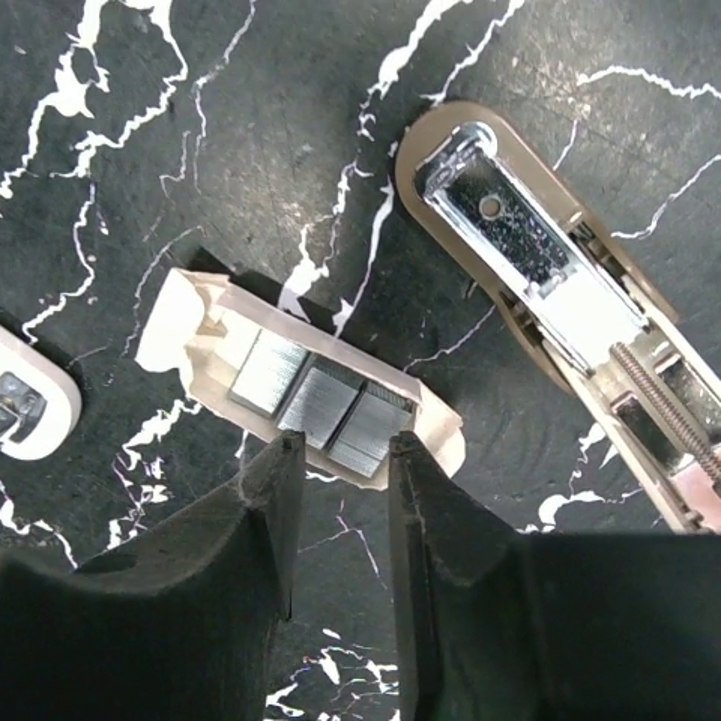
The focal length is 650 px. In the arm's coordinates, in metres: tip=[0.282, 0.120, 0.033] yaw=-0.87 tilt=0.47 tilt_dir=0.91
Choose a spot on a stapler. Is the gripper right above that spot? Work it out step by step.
Stapler: pixel (589, 316)
Spot straight below the gripper: (347, 426)
Offset right in the picture ~ 0.052 m
Offset up in the picture ~ 0.032 m
Picture right, in the arm's axes = (cos(yaw), sin(yaw)) = (cos(-0.87), sin(-0.87)) = (0.645, -0.764)
Picture up, in the arm's axes = (-sin(yaw), cos(yaw)) = (0.764, 0.645)
Move = offset right * picture right + offset up * picture up = 0.052 * (0.645, -0.764) + 0.032 * (0.764, 0.645) = (0.058, -0.019) m
Target = tip + move = (0.282, 0.120) + (0.058, -0.019) = (0.340, 0.101) m
Distance to move = sqrt(0.058**2 + (-0.019)**2) = 0.061 m
Lined up (within 0.02 m)? 0.061 >= 0.02, so no
